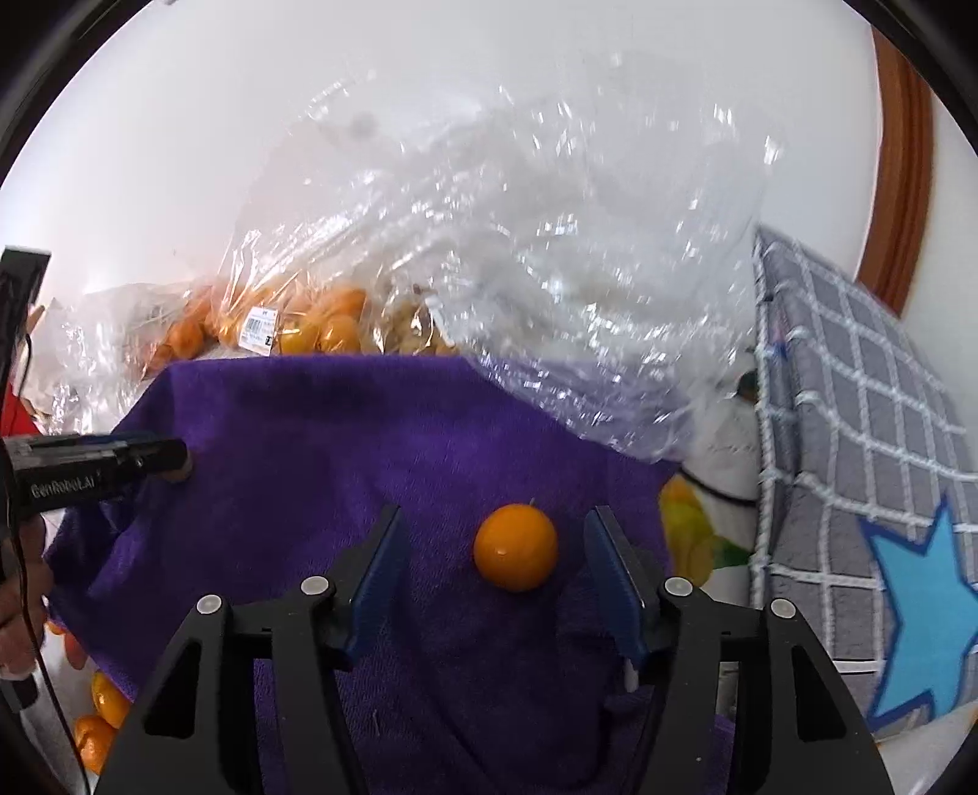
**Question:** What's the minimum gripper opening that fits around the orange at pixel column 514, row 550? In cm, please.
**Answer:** 3.1 centimeters.

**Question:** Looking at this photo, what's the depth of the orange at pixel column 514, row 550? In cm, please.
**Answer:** 12.4 centimeters.

